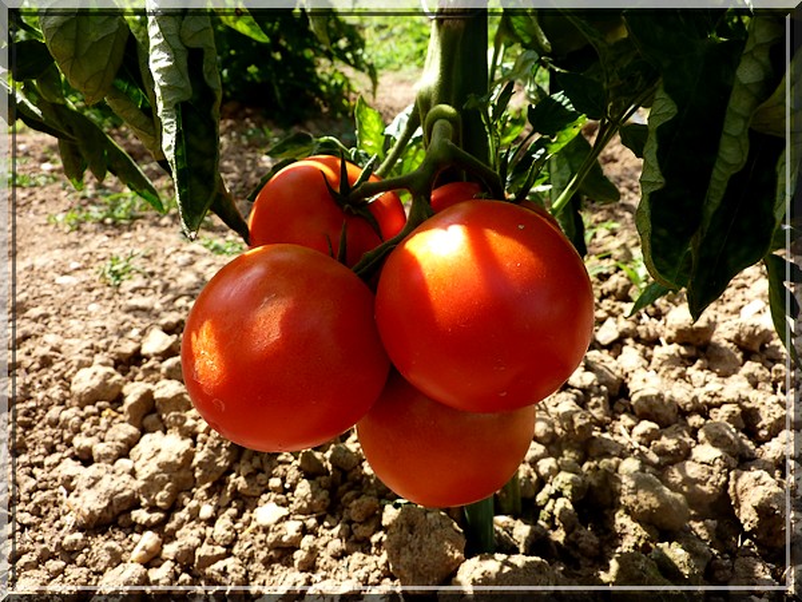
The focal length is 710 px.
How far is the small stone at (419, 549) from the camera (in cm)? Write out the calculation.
Endpoints: (383, 544), (465, 544)
Real size ≈ 4.1 cm
Apparent size = 465 − 383 = 82 px
Distance = focal length × real size / apparent size = 710 × 4.1 / 82 = 35.5 cm
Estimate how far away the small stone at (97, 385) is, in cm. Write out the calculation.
Endpoints: (70, 385), (123, 385)
Real size ≈ 3.4 cm
Apparent size = 123 − 70 = 53 px
Distance = focal length × real size / apparent size = 710 × 3.4 / 53 = 45.5 cm
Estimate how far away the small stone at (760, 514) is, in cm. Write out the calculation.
Endpoints: (761, 469), (761, 544)
Real size ≈ 4.0 cm
Apparent size = 544 − 469 = 75 px
Distance = focal length × real size / apparent size = 710 × 4.0 / 75 = 37.9 cm
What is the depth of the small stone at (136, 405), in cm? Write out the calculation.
Endpoints: (139, 383), (139, 428)
Real size ≈ 2.8 cm
Apparent size = 428 − 383 = 45 px
Distance = focal length × real size / apparent size = 710 × 2.8 / 45 = 44.2 cm
